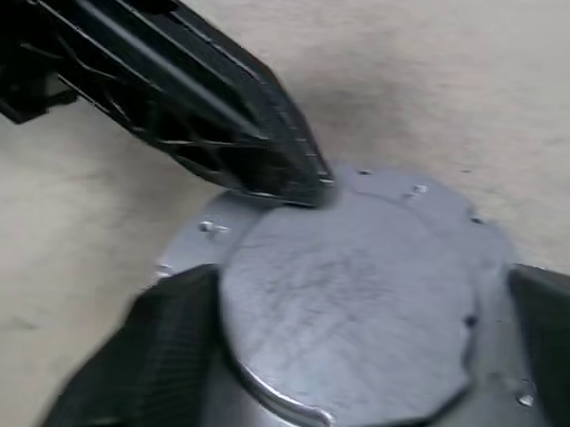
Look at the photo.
whether the point at (193, 232) is farther from the viewer than the point at (65, 311)
Reply YES or NO.
=> NO
Which is closer to where the photo was taken from, the point at (213, 227) or the point at (520, 122)? Reply in plain English.
=> The point at (213, 227) is nearer the lens.
Which is closer: the point at (374, 248), the point at (524, 217)? Reply in plain English.
=> Looks like the point at (374, 248).
I'd like the distance from the camera to the point at (473, 224). Report lengths in millimetres. Reply in plain English.
=> It's 106 mm away.
